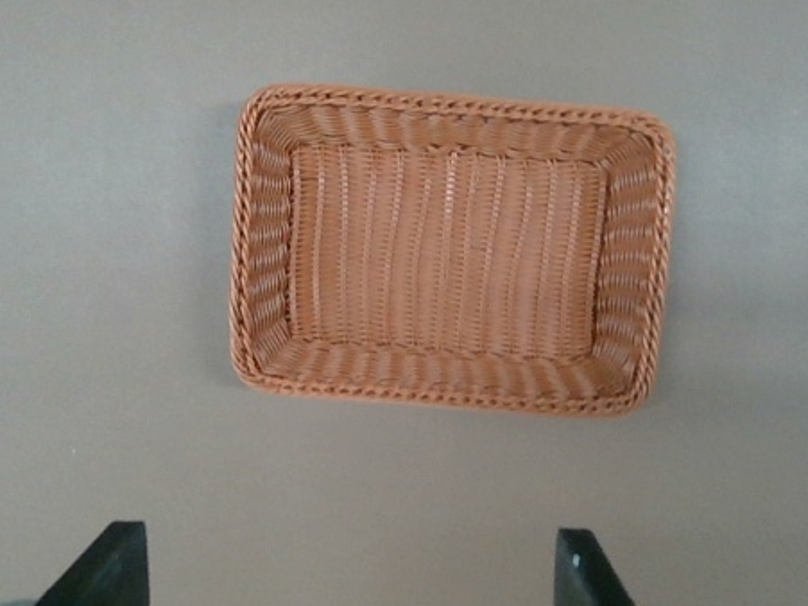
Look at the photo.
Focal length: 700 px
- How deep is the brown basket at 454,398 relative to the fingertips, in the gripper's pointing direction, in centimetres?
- 40.3cm.
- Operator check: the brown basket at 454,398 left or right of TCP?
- Right.
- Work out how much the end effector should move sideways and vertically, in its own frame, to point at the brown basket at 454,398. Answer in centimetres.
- Right by 5.7cm and down by 5.1cm.
